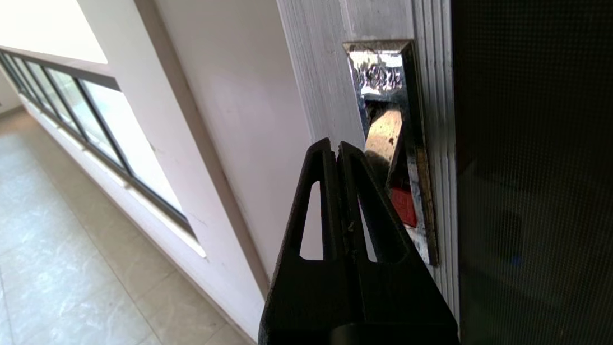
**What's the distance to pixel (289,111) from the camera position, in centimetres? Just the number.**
54.2

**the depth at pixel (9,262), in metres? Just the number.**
2.618

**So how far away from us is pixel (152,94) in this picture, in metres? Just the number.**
0.869

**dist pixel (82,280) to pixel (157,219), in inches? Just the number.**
37.1

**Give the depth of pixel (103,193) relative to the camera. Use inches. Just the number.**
123.8

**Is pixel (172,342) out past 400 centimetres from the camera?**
nope

